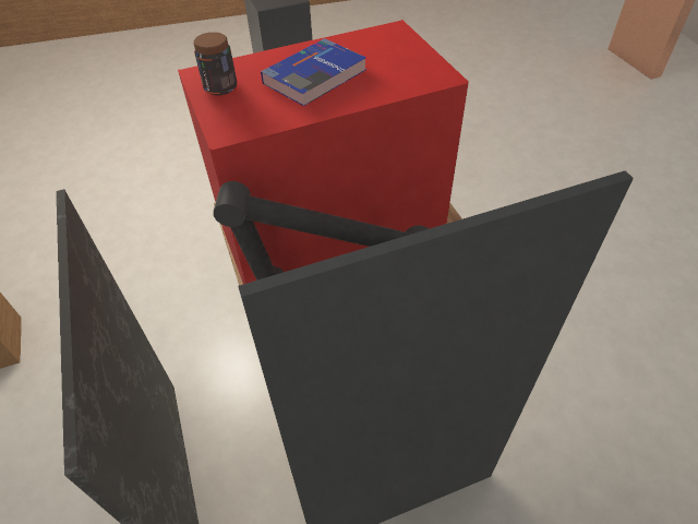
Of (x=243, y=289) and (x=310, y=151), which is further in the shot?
(x=310, y=151)

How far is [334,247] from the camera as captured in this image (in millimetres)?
1225

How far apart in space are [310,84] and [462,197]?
186.6cm

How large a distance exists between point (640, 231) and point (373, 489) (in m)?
1.861

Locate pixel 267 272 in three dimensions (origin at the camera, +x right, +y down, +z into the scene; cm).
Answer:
(-15.9, 2.0, 106.3)

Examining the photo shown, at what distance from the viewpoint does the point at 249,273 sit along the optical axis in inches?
46.28

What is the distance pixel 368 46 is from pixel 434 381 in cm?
71.6

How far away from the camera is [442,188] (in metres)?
1.228

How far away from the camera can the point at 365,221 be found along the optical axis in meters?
1.205

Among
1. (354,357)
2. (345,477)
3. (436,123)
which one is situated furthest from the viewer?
(345,477)

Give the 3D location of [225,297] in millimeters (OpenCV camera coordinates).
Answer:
(-540, 155, 2367)

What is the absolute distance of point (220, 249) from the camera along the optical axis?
8.385 feet

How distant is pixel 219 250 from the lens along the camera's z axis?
2.551m

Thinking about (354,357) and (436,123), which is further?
(436,123)

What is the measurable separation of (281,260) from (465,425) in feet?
2.096

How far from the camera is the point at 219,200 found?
3.025 feet

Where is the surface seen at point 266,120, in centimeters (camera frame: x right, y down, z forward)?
(-14.8, -25.4, 97.6)

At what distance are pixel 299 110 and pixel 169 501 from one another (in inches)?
42.96

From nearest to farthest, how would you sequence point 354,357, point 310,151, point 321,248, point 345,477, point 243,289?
point 243,289 → point 354,357 → point 310,151 → point 321,248 → point 345,477

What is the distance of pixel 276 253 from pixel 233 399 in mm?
1069

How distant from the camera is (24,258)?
2551 mm

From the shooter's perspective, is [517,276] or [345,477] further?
[345,477]

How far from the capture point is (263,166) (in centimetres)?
99.0
